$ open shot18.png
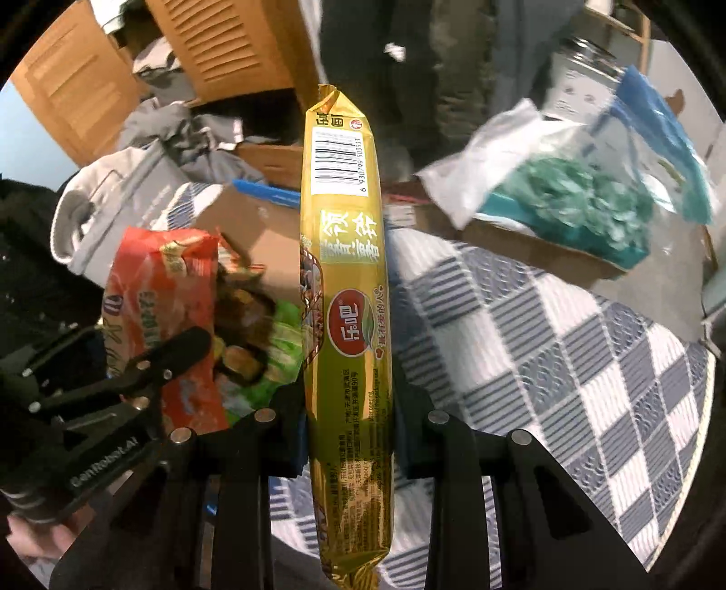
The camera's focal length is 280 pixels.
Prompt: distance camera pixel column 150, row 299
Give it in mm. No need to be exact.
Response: 132 millimeters

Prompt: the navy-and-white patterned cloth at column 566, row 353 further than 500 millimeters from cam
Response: no

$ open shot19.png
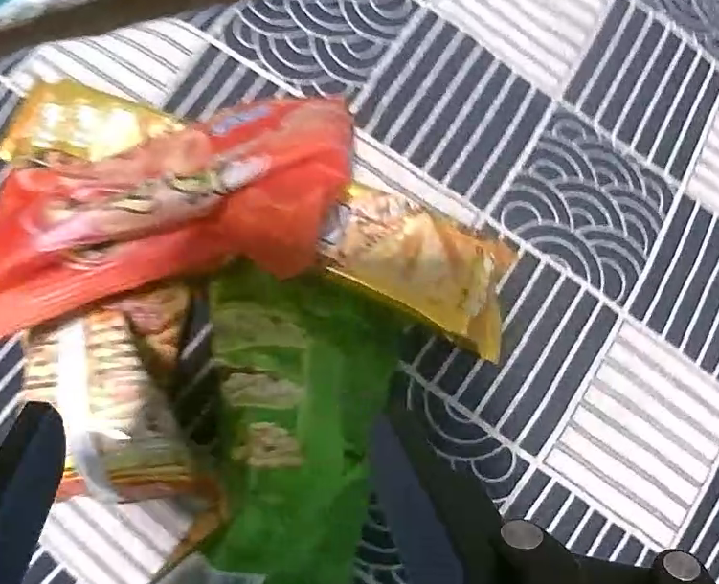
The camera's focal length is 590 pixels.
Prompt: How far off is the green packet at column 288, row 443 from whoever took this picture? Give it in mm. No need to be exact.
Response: 166 millimeters

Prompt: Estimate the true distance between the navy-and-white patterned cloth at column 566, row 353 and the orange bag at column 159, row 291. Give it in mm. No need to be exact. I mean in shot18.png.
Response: 393 millimeters

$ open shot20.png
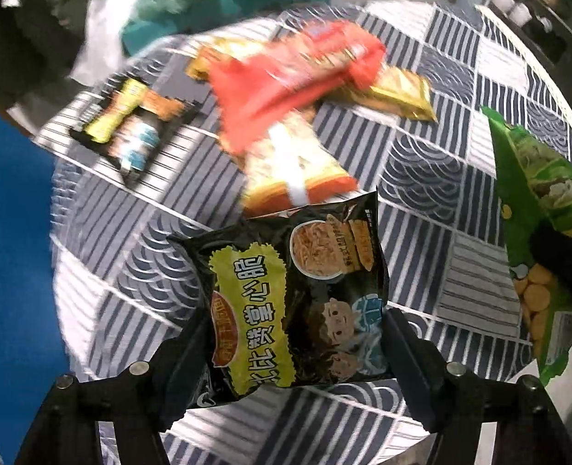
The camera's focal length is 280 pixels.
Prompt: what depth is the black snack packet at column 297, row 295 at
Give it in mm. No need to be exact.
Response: 109 millimeters

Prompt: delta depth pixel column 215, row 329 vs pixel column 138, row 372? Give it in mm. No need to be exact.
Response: 35 millimeters

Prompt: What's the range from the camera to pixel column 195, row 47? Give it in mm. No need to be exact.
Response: 229 millimeters

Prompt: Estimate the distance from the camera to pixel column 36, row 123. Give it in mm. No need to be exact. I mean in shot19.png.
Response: 216 millimeters

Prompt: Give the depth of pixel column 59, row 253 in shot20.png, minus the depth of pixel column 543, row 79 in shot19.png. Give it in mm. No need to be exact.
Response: -69 millimeters

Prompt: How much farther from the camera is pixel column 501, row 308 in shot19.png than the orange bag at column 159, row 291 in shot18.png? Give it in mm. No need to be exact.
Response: 102 millimeters

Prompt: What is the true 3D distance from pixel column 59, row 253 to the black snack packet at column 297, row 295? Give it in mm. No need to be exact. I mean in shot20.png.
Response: 222 millimeters

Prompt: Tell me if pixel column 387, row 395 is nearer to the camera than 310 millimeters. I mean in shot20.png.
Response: yes

